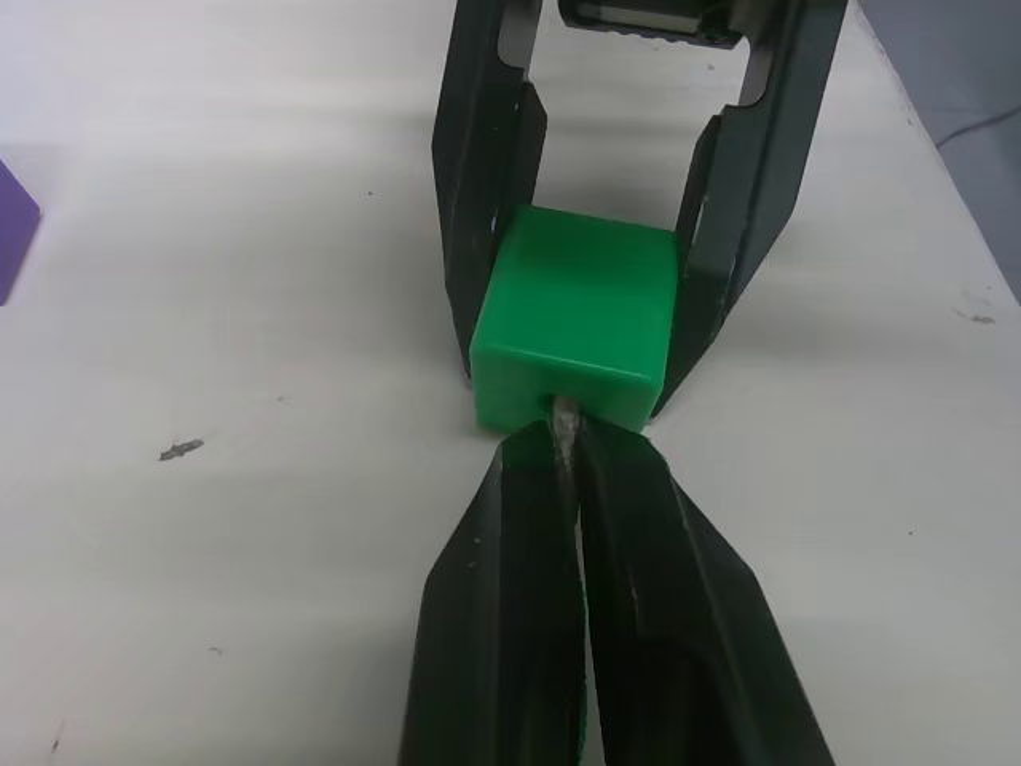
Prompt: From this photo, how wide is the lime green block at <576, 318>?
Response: About 2.7 cm.

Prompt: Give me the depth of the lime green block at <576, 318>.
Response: About 9.2 cm.

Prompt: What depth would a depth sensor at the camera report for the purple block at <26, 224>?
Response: About 13.7 cm.

